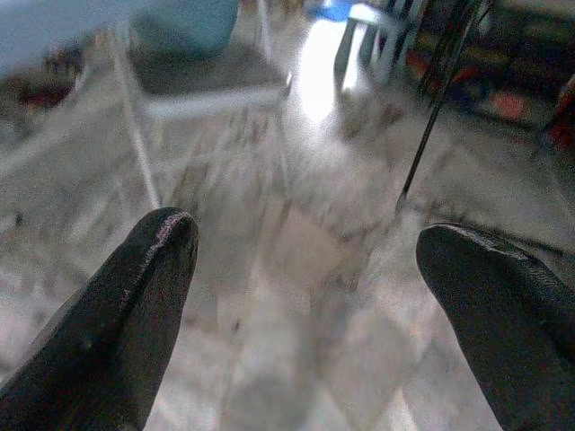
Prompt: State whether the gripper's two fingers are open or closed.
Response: Open

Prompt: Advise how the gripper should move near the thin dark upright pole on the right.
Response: Move slowly and keep clear of the pole so it doesn't get knocked over.

Prompt: I want to know how far the point at (238, 270) is from the camera. Tell me briefly.
Response: I'd estimate 1.004 metres.

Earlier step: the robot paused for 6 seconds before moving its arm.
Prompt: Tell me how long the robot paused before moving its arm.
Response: 6 seconds

Prompt: Which one is more in the foreground, the point at (246, 340) or the point at (153, 256)? Tell me briefly.
Response: Should be the point at (153, 256).

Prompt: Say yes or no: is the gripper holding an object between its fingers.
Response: No, there is nothing between the fingers.

Prompt: At what distance from the camera does the marble floor near (296, 270) appear? Tell me briefly.
Response: Somewhere near 1.029 metres.

Prompt: Which lies at the greater depth: the point at (341, 384) or the point at (121, 277)? Tell me briefly.
Response: I'd go with the point at (341, 384).

